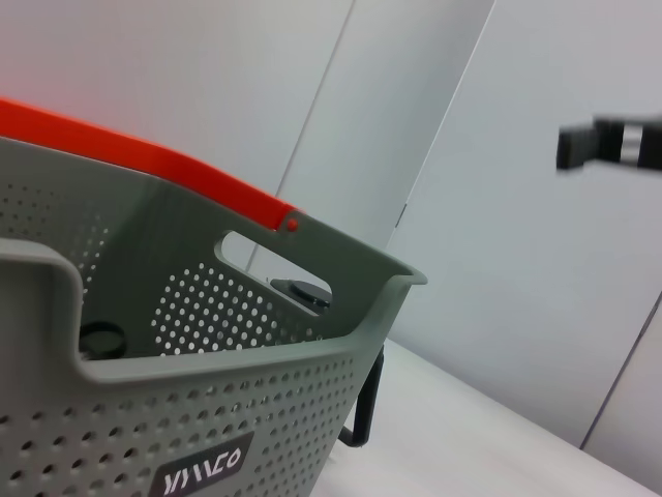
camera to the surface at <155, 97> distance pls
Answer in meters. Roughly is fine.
I'd say 0.51 meters.
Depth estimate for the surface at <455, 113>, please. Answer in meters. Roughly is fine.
Roughly 1.01 meters from the viewpoint.
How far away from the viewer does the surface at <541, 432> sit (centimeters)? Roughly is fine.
Looks like 88 centimeters.
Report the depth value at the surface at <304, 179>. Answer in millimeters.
746 millimeters or so.
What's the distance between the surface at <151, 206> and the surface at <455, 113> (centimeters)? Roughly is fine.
Looks like 65 centimeters.
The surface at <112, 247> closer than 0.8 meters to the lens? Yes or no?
yes
